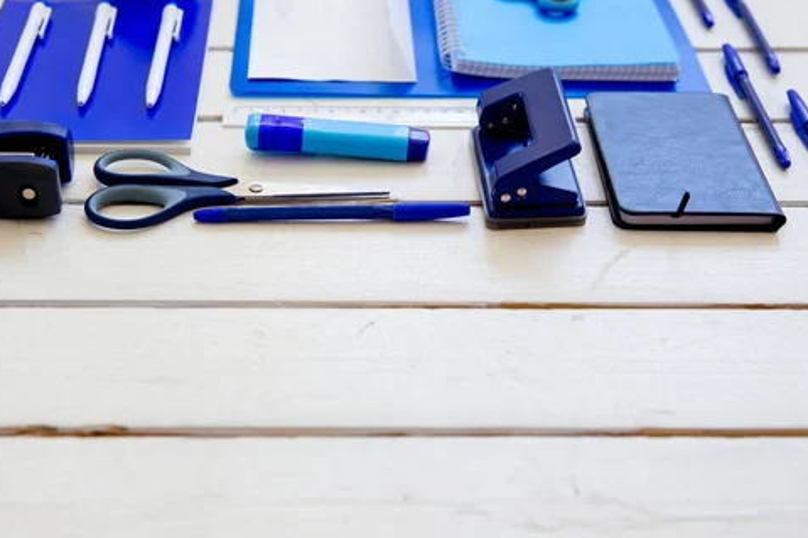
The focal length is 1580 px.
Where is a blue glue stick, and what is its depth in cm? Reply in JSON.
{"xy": [336, 137], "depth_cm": 93.1}
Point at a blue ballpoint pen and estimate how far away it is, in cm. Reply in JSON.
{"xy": [339, 213], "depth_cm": 89.6}
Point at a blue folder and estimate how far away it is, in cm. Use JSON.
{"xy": [429, 46], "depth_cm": 104.1}
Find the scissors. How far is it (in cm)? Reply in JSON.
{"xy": [194, 189], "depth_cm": 90.5}
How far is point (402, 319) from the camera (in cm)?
84.3
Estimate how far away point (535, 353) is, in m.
0.827
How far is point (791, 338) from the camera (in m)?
0.842
